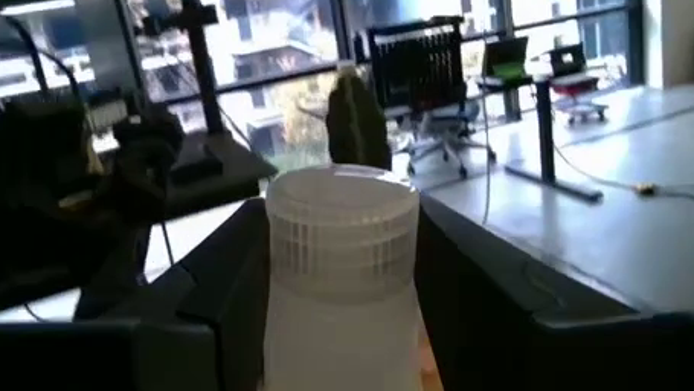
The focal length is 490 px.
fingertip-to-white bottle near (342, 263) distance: 1.9 cm
